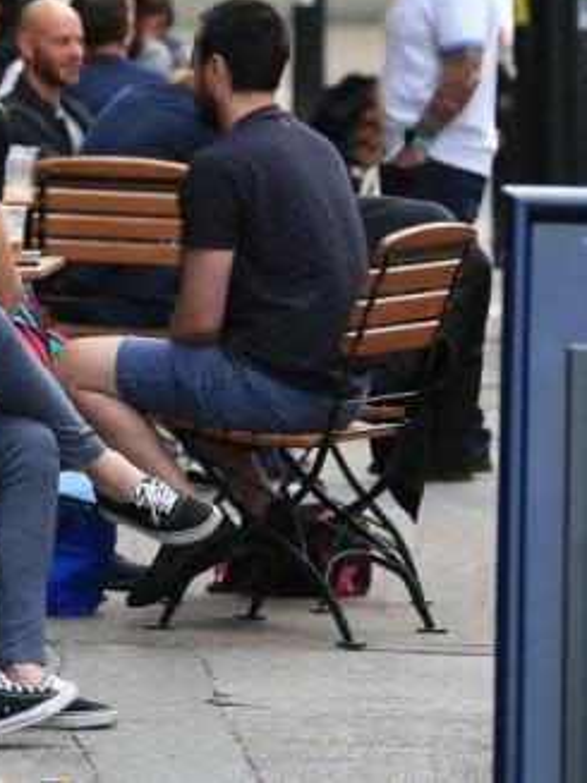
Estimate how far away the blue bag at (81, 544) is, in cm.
1684.4
